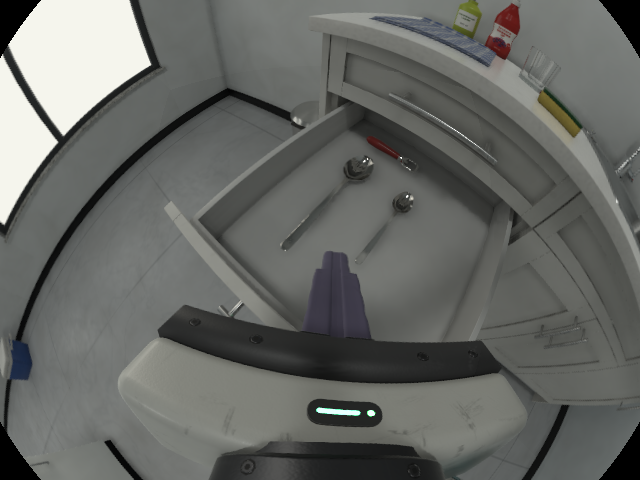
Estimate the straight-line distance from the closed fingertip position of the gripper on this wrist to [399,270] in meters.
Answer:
0.205

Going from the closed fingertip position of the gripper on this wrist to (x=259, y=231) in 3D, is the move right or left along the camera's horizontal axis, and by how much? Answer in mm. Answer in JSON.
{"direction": "left", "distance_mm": 122}

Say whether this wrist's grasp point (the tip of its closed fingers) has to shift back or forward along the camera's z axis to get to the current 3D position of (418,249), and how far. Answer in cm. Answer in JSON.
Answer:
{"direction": "forward", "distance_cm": 17.8}

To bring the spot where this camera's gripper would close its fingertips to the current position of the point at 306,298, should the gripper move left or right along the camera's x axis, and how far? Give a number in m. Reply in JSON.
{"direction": "left", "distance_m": 0.035}

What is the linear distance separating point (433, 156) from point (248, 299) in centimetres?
52.1

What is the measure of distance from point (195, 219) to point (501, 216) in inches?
23.61

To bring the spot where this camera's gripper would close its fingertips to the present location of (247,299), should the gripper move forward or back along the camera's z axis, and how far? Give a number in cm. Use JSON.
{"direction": "forward", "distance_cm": 2.6}

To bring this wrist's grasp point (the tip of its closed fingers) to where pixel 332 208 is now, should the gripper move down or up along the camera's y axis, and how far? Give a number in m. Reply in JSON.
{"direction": "up", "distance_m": 0.081}

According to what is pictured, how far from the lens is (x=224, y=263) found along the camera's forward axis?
0.248 metres

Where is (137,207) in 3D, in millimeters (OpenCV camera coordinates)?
(-1215, -216, 1116)

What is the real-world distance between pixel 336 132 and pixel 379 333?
0.437 metres

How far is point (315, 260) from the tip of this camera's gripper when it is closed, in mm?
164

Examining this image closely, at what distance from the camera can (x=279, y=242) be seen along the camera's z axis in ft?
1.247

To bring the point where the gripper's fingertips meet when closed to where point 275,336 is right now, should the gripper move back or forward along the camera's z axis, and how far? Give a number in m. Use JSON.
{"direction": "back", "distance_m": 0.137}

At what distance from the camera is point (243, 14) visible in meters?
0.821

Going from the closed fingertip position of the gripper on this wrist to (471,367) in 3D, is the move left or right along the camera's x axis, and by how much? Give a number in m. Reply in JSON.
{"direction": "right", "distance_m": 0.042}

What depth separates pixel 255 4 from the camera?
72.6 centimetres

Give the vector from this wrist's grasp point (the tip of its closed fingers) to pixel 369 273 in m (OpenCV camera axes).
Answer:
(0.070, 0.034, 0.156)

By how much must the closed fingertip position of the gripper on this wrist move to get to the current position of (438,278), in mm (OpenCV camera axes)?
(203, 48, 155)

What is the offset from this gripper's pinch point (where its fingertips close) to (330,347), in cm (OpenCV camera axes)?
(-1.0, 1.4, -13.8)
